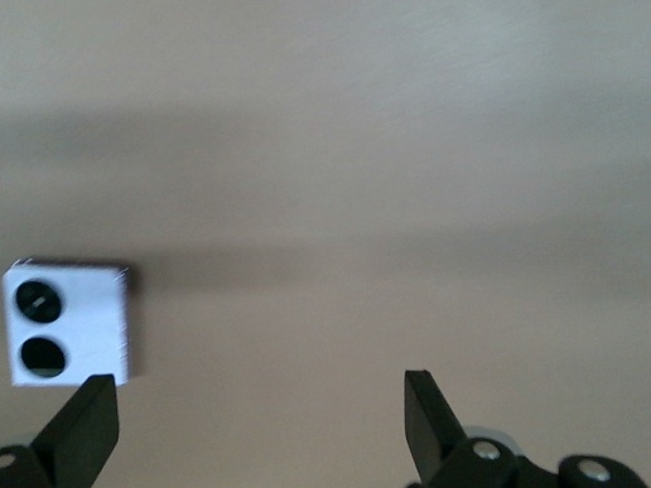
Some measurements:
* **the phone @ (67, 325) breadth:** 7.8 cm
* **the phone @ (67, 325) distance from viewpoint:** 31.7 cm
